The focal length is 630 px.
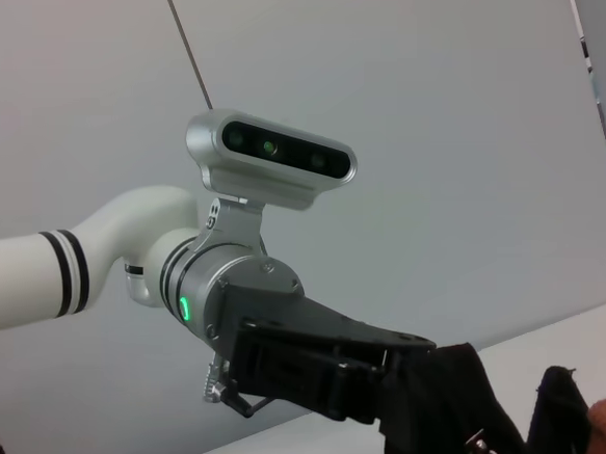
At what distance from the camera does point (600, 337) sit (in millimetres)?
687

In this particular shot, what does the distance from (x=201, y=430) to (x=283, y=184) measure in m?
0.526

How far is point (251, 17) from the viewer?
2.241ft

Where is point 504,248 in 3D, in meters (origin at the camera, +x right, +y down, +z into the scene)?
(0.240, 0.026, 0.750)

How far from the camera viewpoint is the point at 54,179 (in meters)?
0.701

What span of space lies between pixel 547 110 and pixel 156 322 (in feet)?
1.692

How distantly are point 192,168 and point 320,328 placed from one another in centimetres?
50.1

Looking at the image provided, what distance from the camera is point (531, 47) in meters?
0.707

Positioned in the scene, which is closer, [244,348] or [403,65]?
[244,348]

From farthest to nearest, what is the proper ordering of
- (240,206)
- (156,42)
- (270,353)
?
(156,42), (240,206), (270,353)

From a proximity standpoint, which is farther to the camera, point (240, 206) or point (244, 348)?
point (240, 206)

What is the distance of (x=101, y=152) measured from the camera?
69.9 centimetres

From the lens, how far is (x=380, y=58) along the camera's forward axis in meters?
0.700

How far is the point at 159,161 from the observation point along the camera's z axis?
705 millimetres

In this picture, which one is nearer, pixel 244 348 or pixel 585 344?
pixel 244 348

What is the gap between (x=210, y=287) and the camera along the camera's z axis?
31.5 cm

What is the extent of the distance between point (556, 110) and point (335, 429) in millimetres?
435

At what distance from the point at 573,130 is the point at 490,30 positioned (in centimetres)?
15.0

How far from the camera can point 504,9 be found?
2.291 feet

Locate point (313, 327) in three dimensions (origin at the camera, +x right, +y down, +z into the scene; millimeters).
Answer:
(4, 38, 234)

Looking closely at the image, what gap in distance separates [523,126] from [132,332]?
1.691 ft

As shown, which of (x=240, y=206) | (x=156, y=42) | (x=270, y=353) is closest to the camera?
(x=270, y=353)

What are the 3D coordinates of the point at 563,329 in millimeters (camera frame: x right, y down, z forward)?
(302, 119, 732)
